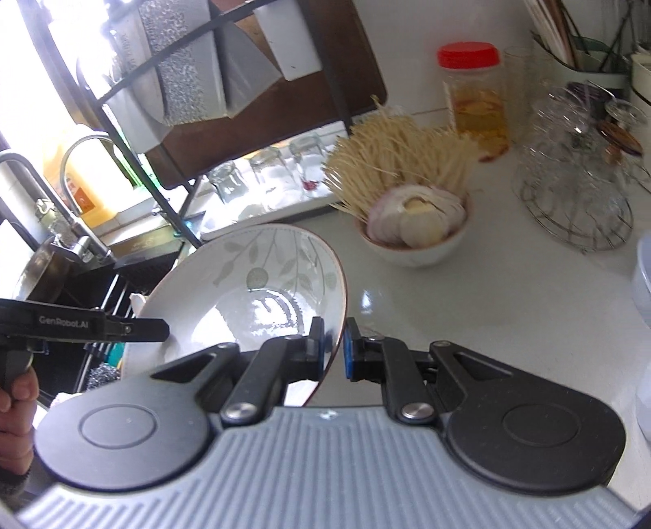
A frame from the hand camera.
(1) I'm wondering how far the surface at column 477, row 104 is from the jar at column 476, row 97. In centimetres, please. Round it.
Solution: 1 cm
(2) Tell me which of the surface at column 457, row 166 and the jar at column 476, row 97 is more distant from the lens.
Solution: The jar at column 476, row 97
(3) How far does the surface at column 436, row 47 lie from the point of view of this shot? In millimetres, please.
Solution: 363 mm
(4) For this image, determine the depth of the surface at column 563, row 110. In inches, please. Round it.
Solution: 8 in
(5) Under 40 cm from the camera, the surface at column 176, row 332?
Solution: Yes
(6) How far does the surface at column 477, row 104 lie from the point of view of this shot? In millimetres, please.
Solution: 352 mm
